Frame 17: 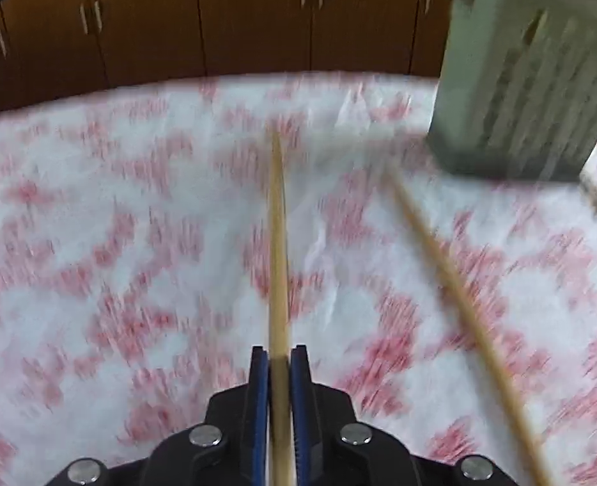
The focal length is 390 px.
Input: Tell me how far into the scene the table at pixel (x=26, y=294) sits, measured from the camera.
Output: The table at pixel (x=26, y=294) lies at roughly 16.7 cm from the camera.
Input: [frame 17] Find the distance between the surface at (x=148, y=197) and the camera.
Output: The depth at the surface at (x=148, y=197) is 22.0 cm.
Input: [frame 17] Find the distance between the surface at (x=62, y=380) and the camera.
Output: The z-distance from the camera to the surface at (x=62, y=380) is 13.7 cm.
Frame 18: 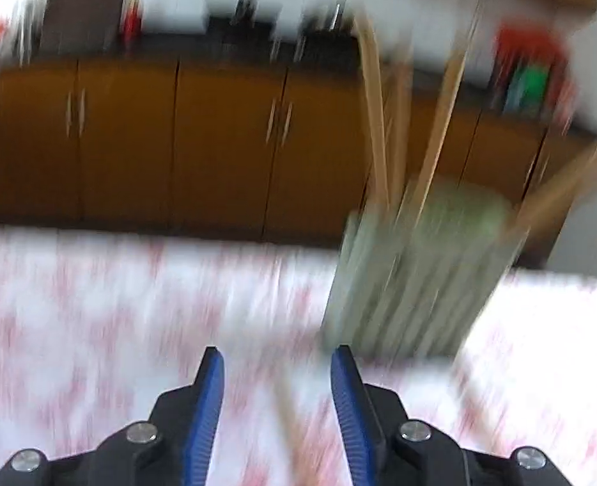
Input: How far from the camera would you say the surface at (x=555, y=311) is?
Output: The distance from the camera to the surface at (x=555, y=311) is 46.0 cm.
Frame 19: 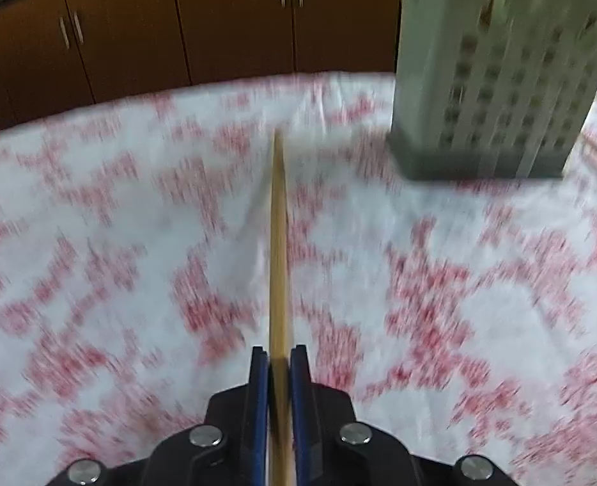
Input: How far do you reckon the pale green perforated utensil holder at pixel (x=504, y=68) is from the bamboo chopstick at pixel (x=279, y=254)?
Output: Measured in 3D, the distance from the pale green perforated utensil holder at pixel (x=504, y=68) to the bamboo chopstick at pixel (x=279, y=254) is 15.1 cm.
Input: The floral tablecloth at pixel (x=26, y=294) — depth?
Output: The range from the camera to the floral tablecloth at pixel (x=26, y=294) is 17.0 cm.
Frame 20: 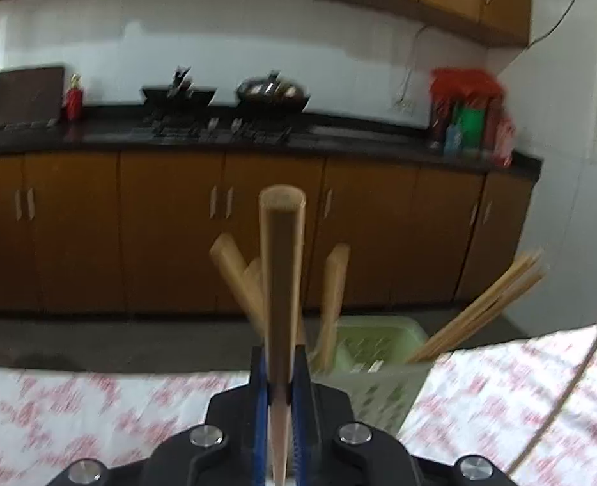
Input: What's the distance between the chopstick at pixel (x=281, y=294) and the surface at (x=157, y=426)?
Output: Straight-line distance, the chopstick at pixel (x=281, y=294) to the surface at (x=157, y=426): 35.4 cm.
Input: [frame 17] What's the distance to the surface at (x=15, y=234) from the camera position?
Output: By my estimate, the surface at (x=15, y=234) is 19.6 cm from the camera.
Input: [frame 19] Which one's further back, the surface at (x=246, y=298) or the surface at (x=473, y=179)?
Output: Comparing how far the surface at (x=246, y=298) and the surface at (x=473, y=179) are from the camera, the farther is the surface at (x=473, y=179).
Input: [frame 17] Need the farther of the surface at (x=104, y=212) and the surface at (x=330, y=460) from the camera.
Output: When the surface at (x=104, y=212) and the surface at (x=330, y=460) are compared by camera distance, the farther is the surface at (x=104, y=212).
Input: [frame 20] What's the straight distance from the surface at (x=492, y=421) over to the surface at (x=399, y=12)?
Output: The distance from the surface at (x=492, y=421) to the surface at (x=399, y=12) is 195.4 cm.
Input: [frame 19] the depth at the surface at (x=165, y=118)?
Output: The z-distance from the camera to the surface at (x=165, y=118) is 28.6 cm.
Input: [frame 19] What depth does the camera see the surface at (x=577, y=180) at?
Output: Seen from the camera, the surface at (x=577, y=180) lies at a depth of 23.4 cm.
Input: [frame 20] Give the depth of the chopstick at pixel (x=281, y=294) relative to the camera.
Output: The range from the camera to the chopstick at pixel (x=281, y=294) is 8.6 cm.
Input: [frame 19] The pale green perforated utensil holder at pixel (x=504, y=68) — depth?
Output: The depth at the pale green perforated utensil holder at pixel (x=504, y=68) is 17.0 cm.
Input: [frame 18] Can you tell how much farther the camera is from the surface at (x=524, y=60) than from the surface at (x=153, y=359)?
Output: Seen from the camera, the surface at (x=524, y=60) lies further off than the surface at (x=153, y=359) by about 136.7 cm.
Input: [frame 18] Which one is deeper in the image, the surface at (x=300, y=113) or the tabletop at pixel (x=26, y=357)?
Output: Checking the tabletop at pixel (x=26, y=357) against the surface at (x=300, y=113), the farther from the camera turns out to be the surface at (x=300, y=113).
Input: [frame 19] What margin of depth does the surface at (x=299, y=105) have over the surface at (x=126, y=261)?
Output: Relative to the surface at (x=126, y=261), the surface at (x=299, y=105) is further back by 10.5 cm.
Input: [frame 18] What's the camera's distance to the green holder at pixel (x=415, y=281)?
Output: The distance between the lens and the green holder at pixel (x=415, y=281) is 27.2 cm.
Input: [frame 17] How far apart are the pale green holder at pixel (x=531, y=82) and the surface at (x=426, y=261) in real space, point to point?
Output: Between the pale green holder at pixel (x=531, y=82) and the surface at (x=426, y=261), the distance is 12.7 cm.
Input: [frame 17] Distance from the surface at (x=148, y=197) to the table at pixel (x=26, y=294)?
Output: Measured point to point, the table at pixel (x=26, y=294) and the surface at (x=148, y=197) are 9.1 cm apart.
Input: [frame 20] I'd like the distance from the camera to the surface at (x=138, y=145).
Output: The photo places the surface at (x=138, y=145) at a depth of 125.0 cm.
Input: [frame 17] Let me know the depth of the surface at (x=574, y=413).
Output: The surface at (x=574, y=413) has a depth from the camera of 13.1 cm.
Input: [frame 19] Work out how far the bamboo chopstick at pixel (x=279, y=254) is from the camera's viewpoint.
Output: Looking through the camera, the bamboo chopstick at pixel (x=279, y=254) is about 15.9 cm away.
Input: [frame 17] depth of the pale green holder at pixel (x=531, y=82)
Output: The pale green holder at pixel (x=531, y=82) appears at a camera distance of 18.9 cm.
